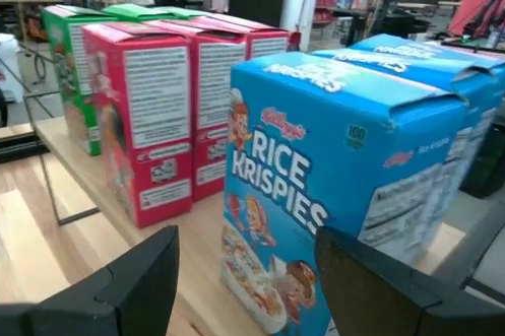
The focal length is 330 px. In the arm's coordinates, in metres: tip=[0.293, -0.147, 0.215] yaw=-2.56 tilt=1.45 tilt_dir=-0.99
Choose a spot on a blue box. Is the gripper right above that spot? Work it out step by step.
Blue box: at (454, 75)
Going straight down, the gripper lands: below the image
Offset right in the image ~ 0.074 m
Offset up in the image ~ 0.035 m
Image right, in the arm's axes = (cos(yaw), sin(yaw)) = (cos(-2.56), sin(-2.56)) = (-0.836, -0.549)
Image up, in the arm's axes = (-sin(yaw), cos(yaw)) = (0.549, -0.836)
Move = offset right * image right + offset up * image up = 0.074 * (-0.836, -0.549) + 0.035 * (0.549, -0.836) = (-0.043, -0.070) m
New position = tip + move = (0.293, -0.147) + (-0.043, -0.070) = (0.250, -0.217) m
Length of the move = sqrt((-0.043)**2 + (-0.070)**2) = 0.082 m
Lined up (within 0.02 m)? 0.082 >= 0.02, so no
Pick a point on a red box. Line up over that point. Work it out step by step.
Red box: at (217, 45)
Going straight down, the gripper lands: below the image
Offset right in the image ~ -0.013 m
Offset up in the image ~ 0.137 m
Image right, in the arm's axes = (cos(yaw), sin(yaw)) = (cos(-2.56), sin(-2.56)) = (-0.836, -0.549)
Image up, in the arm's axes = (-sin(yaw), cos(yaw)) = (0.549, -0.836)
Move = offset right * image right + offset up * image up = -0.013 * (-0.836, -0.549) + 0.137 * (0.549, -0.836) = (0.086, -0.107) m
New position = tip + move = (0.293, -0.147) + (0.086, -0.107) = (0.379, -0.254) m
Length of the move = sqrt(0.086**2 + (-0.107)**2) = 0.137 m
Already lined up (within 0.02 m)? 0.137 >= 0.02, so no
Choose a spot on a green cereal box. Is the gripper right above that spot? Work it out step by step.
Green cereal box: at (64, 16)
Going straight down, the gripper lands: below the image
Offset right in the image ~ -0.138 m
Offset up in the image ~ 0.208 m
Image right, in the arm's axes = (cos(yaw), sin(yaw)) = (cos(-2.56), sin(-2.56)) = (-0.836, -0.549)
Image up, in the arm's axes = (-sin(yaw), cos(yaw)) = (0.549, -0.836)
Move = offset right * image right + offset up * image up = -0.138 * (-0.836, -0.549) + 0.208 * (0.549, -0.836) = (0.230, -0.098) m
New position = tip + move = (0.293, -0.147) + (0.230, -0.098) = (0.523, -0.245) m
Length of the move = sqrt(0.230**2 + (-0.098)**2) = 0.250 m
Lined up (within 0.02 m)? 0.250 >= 0.02, so no
